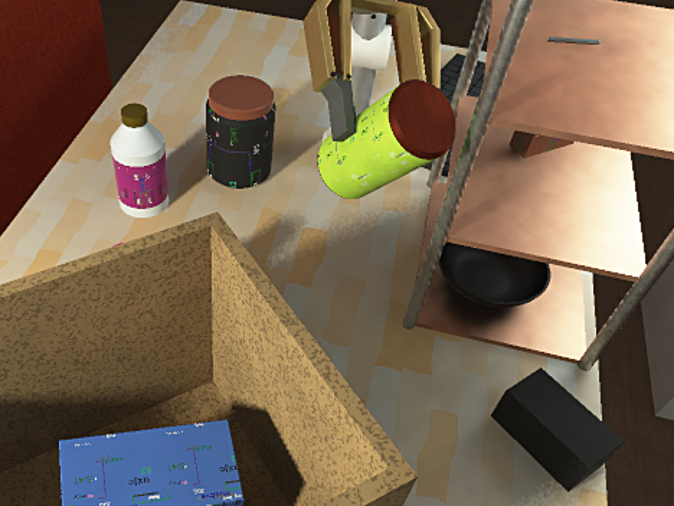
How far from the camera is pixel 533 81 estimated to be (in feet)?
2.046

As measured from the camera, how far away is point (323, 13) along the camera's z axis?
0.582 meters

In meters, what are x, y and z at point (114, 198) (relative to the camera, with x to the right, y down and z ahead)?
(-0.292, -0.073, 0.850)

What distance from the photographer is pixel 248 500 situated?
581 millimetres

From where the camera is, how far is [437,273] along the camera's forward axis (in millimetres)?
818

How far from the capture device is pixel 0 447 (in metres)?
0.541

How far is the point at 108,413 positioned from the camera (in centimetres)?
60.0

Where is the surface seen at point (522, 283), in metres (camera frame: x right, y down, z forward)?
(0.214, 0.037, 0.815)

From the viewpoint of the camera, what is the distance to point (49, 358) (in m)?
0.505

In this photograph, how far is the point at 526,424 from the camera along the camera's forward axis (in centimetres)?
65.2

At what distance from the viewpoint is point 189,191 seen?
878mm
